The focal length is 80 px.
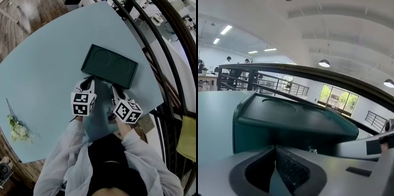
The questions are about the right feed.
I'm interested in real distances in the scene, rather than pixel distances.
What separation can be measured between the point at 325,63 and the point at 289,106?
3.83 metres

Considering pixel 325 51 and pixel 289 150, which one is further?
pixel 325 51

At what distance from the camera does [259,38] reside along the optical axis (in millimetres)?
2165

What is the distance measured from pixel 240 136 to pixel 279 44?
361.6cm

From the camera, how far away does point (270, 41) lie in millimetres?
2527

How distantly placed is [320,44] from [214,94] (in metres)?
4.80

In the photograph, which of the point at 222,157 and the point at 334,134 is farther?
the point at 334,134

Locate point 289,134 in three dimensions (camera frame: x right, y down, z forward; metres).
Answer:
(-0.008, 0.053, 0.110)

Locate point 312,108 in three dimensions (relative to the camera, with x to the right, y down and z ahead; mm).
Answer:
(48, 30, 231)

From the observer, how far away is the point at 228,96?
30.3 cm

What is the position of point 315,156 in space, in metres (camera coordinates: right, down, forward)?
(0.023, 0.056, 0.069)

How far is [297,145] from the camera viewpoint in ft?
0.37

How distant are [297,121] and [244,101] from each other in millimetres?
96

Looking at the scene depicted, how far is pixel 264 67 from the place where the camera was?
0.69 m

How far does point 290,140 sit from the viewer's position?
11.0cm

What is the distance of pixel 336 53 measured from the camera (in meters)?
4.12

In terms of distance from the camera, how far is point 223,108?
0.19m

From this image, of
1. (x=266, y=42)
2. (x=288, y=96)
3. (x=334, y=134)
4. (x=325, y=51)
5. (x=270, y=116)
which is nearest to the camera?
(x=270, y=116)

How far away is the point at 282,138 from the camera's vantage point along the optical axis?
0.349ft

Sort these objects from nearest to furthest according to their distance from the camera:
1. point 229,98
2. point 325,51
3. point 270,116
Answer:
1. point 270,116
2. point 229,98
3. point 325,51

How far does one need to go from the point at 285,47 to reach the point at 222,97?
367.0 centimetres

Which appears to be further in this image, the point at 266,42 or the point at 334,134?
the point at 266,42

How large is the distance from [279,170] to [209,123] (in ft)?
0.60
